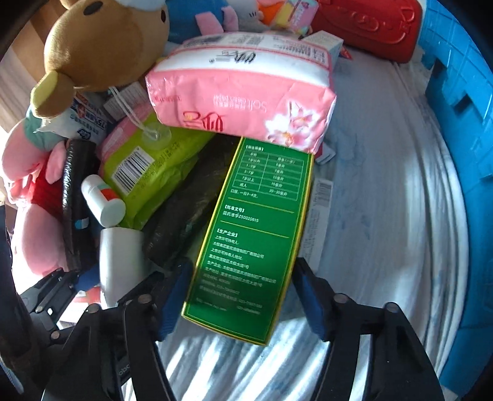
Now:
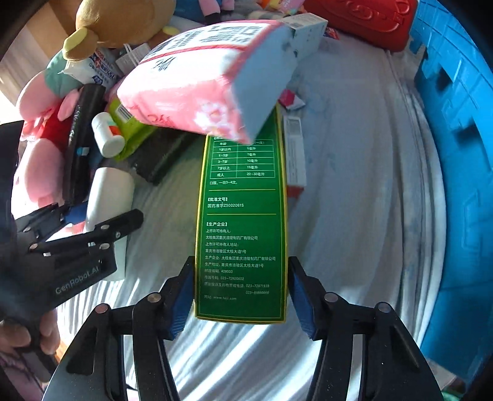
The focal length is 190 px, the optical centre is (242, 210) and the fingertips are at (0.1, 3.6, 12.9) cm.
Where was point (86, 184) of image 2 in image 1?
[93, 256]
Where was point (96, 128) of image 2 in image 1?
[88, 193]
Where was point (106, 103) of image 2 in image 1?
[99, 162]
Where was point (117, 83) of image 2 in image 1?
[109, 134]
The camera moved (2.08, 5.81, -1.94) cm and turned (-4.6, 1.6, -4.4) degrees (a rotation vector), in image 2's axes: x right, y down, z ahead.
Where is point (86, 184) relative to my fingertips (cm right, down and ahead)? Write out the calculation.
Match in image 1: (93, 256)
Lens distortion: too large to triangulate
Depth ~ 17.8 cm
Right of the camera ~ -19.6 cm
Down from the camera ~ -3.2 cm
From the fingertips = (right, down, depth) - fingertips = (-19.6, -3.2, 17.8) - (0.1, 3.6, 12.9) = (-19.7, -6.8, 4.9) cm
Would the fingertips close on that exact spot? no
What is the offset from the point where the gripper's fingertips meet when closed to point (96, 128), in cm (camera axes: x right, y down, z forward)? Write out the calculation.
Match in image 1: (88, 193)
Lens distortion: too large to triangulate
Depth ~ 14.2 cm
Right of the camera ~ -15.4 cm
Down from the camera ~ -8.7 cm
From the fingertips = (right, down, depth) - fingertips = (-15.4, -8.7, 14.2) - (0.1, 3.6, 12.9) = (-15.5, -12.3, 1.3) cm
Would the fingertips close on that exact spot? no
